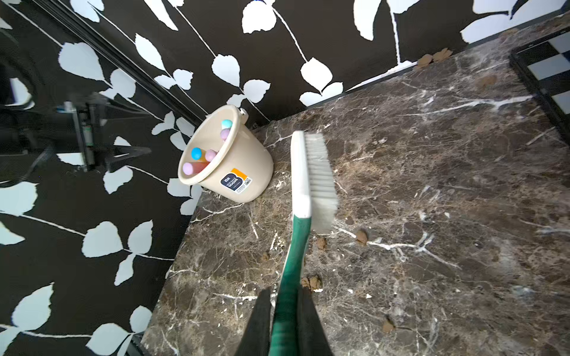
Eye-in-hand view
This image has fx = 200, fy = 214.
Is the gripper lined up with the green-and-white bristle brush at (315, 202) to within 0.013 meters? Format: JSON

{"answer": false}

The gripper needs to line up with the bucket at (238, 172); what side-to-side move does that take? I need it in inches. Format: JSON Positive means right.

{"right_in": -4.2}

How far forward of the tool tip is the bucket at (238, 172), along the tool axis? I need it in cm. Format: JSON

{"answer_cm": 36.6}

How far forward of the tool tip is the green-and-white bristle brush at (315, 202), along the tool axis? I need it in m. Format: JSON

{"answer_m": 0.037}

